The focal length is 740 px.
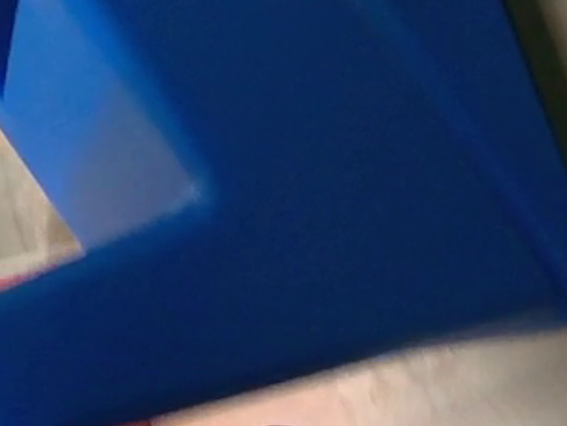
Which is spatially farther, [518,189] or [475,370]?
[475,370]

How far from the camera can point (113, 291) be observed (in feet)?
0.200

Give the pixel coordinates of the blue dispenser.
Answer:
(289, 70)

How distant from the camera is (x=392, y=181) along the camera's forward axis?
7.0 centimetres

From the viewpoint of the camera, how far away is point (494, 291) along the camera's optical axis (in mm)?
73

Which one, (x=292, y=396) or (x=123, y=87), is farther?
(x=292, y=396)

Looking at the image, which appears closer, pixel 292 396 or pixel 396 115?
pixel 396 115

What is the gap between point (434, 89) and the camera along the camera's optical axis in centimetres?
7.3

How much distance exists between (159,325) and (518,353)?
0.186 ft

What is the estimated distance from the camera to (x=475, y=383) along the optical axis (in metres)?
0.109

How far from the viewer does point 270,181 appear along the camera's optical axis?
0.067 metres

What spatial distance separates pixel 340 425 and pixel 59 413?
99 mm

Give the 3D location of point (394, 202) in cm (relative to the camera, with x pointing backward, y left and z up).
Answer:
(-7.0, -1.0, 0.1)

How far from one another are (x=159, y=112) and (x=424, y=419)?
3.10 inches

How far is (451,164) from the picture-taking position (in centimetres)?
7.2

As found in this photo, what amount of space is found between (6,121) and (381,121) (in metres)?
0.056

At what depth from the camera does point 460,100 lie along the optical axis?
0.239 feet

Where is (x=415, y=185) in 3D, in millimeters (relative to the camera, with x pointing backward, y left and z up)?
(-71, -13, 3)
